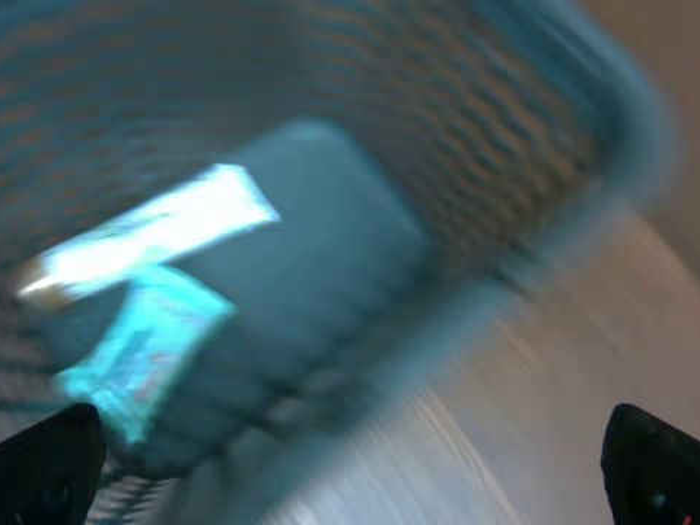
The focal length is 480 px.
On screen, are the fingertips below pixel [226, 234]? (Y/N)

Y

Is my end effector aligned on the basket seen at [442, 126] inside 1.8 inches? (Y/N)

N

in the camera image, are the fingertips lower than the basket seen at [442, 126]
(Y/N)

Y

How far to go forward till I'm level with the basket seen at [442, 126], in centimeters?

34.1

